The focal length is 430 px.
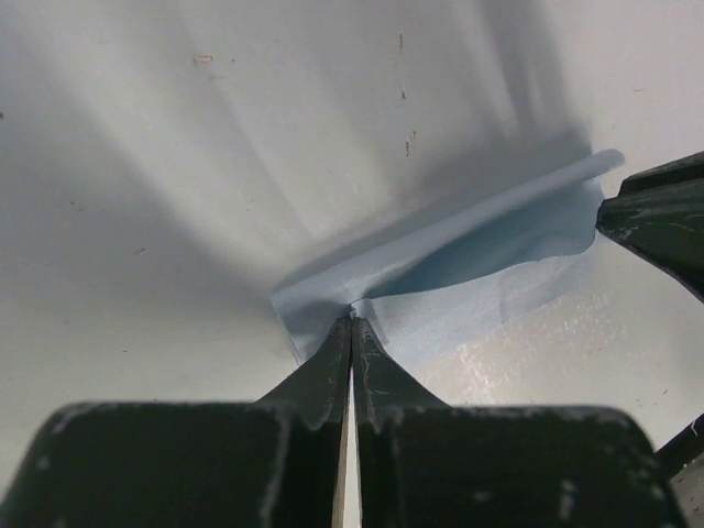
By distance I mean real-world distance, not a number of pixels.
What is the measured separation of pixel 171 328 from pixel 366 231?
0.070 metres

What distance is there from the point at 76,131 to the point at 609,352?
0.819 ft

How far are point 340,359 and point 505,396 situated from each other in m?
0.134

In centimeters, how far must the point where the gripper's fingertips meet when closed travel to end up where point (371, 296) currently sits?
1.2

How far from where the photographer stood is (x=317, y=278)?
5.68 inches

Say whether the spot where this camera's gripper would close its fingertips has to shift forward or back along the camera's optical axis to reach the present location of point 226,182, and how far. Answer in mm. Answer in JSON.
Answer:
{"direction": "back", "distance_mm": 26}

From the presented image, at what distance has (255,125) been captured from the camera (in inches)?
4.74

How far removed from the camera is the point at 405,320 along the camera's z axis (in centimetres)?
16.5

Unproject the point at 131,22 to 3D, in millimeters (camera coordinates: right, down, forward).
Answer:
(-54, -59, 102)

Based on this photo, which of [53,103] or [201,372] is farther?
[201,372]

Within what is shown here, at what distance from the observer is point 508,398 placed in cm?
20.8

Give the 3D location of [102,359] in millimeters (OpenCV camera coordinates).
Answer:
(-77, 28, 129)

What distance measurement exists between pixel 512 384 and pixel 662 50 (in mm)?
152

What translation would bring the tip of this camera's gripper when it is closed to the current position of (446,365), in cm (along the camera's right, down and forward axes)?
(4.1, 2.4, 3.5)

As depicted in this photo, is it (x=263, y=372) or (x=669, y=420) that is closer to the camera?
(x=263, y=372)

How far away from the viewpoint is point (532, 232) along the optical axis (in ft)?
0.565

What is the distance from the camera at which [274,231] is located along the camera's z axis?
5.26 inches

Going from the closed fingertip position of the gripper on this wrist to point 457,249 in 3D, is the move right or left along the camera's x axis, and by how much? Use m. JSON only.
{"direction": "right", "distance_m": 0.040}

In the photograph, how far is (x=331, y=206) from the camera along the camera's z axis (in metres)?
0.138

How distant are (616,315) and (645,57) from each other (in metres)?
0.119

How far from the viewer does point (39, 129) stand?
10.3 cm

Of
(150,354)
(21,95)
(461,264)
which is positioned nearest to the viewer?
(21,95)

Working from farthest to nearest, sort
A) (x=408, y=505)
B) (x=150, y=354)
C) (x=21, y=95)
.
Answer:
(x=150, y=354)
(x=21, y=95)
(x=408, y=505)

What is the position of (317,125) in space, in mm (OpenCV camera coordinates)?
(-11, -42, 127)

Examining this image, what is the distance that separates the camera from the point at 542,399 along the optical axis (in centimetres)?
21.9

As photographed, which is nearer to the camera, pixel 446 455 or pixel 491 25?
pixel 446 455

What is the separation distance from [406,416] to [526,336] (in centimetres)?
17.9
